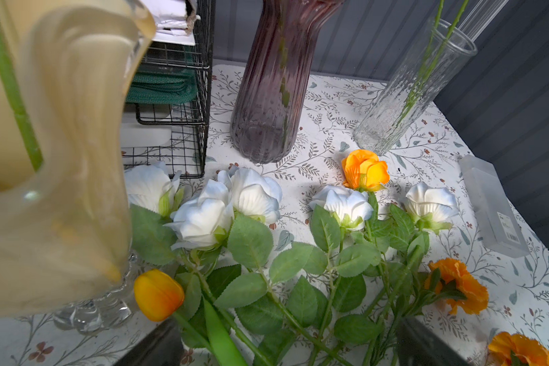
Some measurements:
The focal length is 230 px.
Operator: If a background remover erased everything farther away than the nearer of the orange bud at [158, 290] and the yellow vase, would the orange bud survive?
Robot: No
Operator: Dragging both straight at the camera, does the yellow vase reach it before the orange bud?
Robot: Yes
